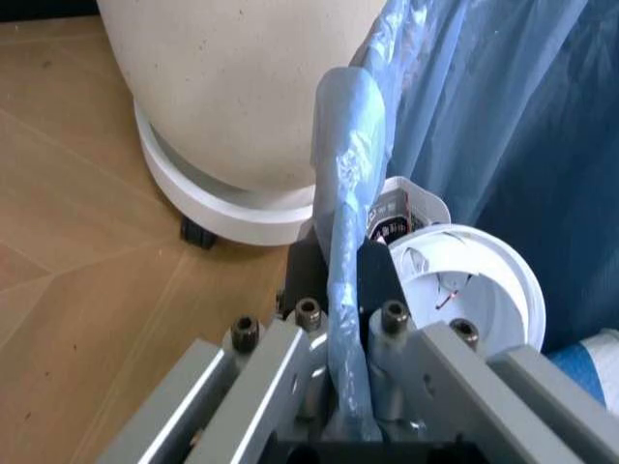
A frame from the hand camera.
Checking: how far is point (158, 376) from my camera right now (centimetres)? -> 44.0 cm.
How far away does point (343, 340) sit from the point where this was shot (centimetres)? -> 9.2 cm.
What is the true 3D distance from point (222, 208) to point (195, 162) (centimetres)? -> 7.1 cm.
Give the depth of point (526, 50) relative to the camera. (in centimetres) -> 18.0 cm.
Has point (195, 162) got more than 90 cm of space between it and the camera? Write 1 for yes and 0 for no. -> 0
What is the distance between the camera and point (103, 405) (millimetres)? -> 416 mm.
